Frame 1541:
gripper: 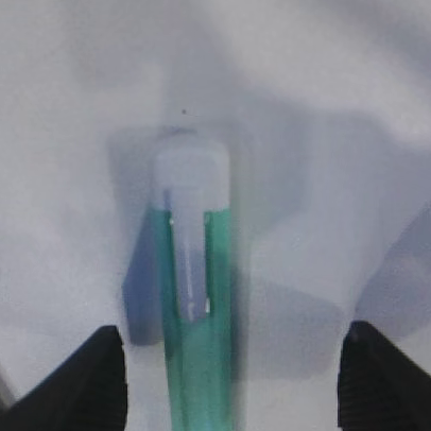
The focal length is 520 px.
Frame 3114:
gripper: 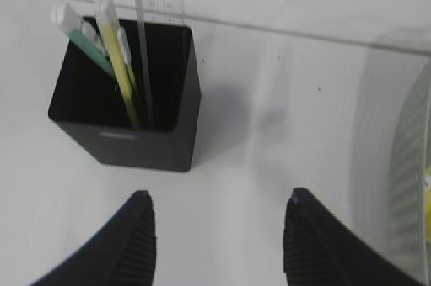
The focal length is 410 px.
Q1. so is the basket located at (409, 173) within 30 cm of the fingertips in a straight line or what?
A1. Yes

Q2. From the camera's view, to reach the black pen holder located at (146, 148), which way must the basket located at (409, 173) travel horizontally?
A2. Left

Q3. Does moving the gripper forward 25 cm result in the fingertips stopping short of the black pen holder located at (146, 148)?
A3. No

